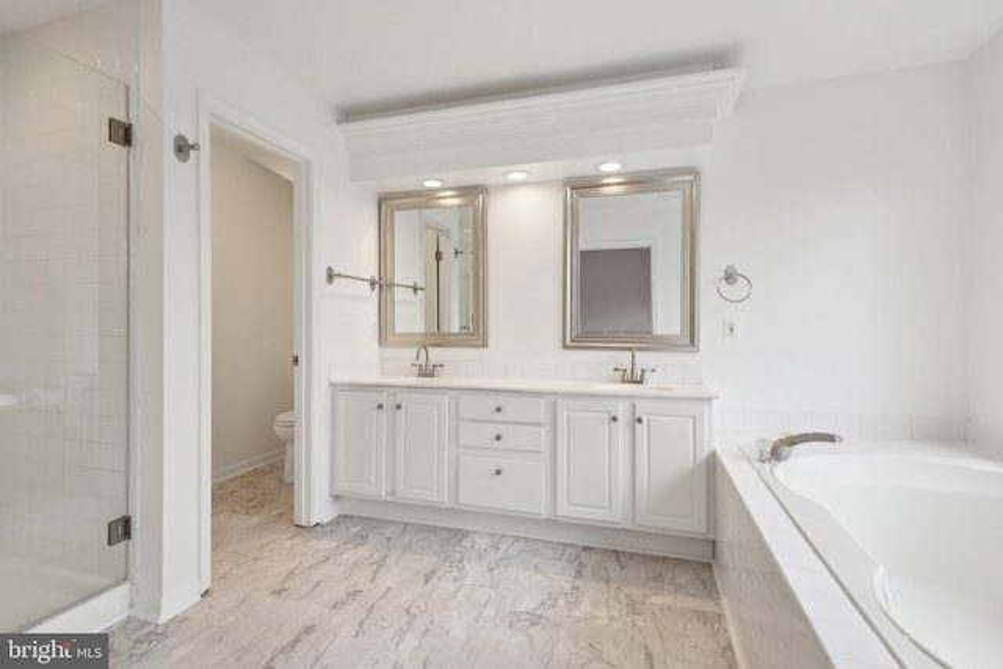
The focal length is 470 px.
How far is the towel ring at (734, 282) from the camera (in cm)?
248.0
